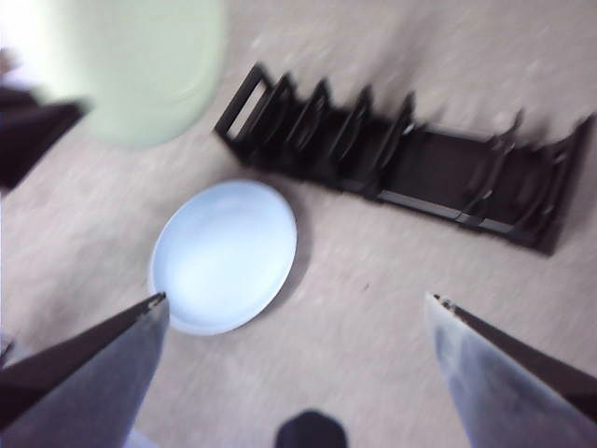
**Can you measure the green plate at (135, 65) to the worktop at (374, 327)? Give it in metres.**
approx. 0.33 m

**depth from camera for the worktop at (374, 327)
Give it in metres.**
approx. 0.44 m

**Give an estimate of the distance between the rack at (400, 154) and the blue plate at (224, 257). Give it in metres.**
approx. 0.25 m

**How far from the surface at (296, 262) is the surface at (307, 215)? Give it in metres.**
approx. 0.06 m

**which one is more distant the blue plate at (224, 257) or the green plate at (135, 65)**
the blue plate

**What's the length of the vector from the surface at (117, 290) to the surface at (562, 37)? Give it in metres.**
approx. 0.65 m

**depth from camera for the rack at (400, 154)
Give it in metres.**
approx. 0.51 m

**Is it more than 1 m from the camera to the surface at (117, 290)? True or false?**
false

